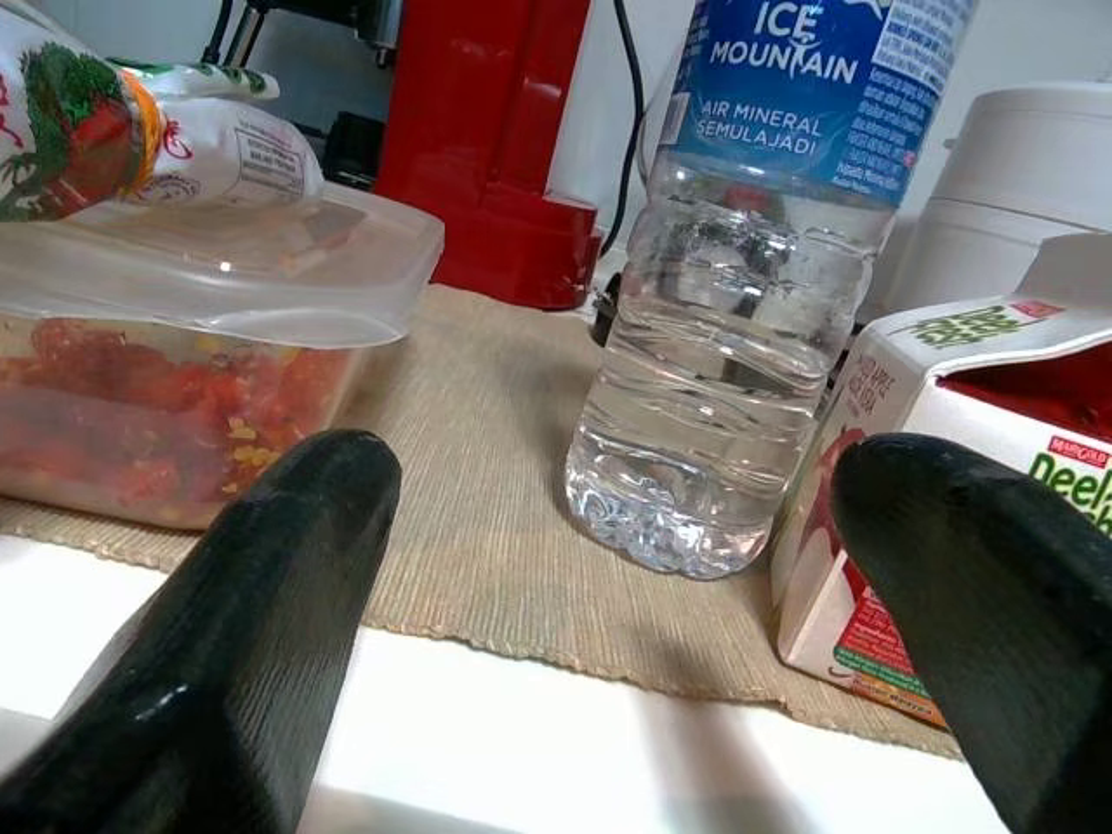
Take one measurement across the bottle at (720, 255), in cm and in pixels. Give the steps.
Real size ≈ 5.5 cm
Edges: (634, 227), (859, 302)
Size in pixels = √((859 − 634)² + (302 − 227)²) = 237 px
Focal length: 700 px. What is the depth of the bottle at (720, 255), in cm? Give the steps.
Distance from the camera = focal length × real size / size in pixels = 700 × 5.5 / 237 = 16.2 cm
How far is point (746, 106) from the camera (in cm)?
14.1
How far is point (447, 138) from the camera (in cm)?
40.2
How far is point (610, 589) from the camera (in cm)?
16.5
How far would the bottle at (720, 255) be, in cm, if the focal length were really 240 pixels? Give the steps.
Distance from the camera = focal length × real size / size in pixels = 240 × 5.5 / 237 = 5.6 cm
